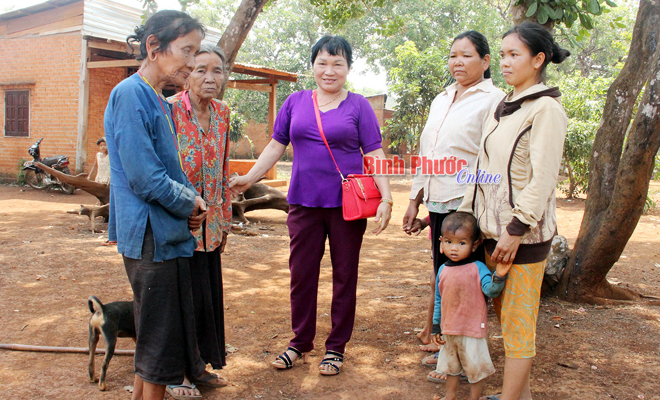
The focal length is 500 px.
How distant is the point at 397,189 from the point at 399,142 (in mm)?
3346

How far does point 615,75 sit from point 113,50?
13.2m

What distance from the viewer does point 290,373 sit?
3029 mm

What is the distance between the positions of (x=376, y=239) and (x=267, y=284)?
292 centimetres

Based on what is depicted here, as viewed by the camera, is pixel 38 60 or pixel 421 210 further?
pixel 38 60

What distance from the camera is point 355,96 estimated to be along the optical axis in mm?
3029

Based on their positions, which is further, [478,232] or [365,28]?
[365,28]

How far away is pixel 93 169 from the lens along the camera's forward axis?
9758mm

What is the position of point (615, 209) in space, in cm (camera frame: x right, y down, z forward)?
(230, 8, 407)

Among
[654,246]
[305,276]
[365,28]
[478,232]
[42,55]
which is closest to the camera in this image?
[478,232]

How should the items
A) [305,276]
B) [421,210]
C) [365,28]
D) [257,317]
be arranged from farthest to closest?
1. [365,28]
2. [421,210]
3. [257,317]
4. [305,276]

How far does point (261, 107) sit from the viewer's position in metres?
26.8

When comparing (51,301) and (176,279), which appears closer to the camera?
(176,279)

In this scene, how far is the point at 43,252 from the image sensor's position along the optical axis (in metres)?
6.03

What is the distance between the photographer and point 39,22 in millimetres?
12672

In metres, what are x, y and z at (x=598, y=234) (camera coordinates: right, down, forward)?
(2.21, 0.29, 4.16)

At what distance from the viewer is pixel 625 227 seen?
4.05m

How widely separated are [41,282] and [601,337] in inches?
190

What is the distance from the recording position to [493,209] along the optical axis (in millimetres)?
2361

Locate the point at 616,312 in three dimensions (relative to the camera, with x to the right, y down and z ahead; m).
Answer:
(2.28, 0.90, 4.03)

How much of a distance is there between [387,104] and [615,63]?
1278cm

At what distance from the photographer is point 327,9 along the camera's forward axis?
344 inches

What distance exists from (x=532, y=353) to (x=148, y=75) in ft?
7.13
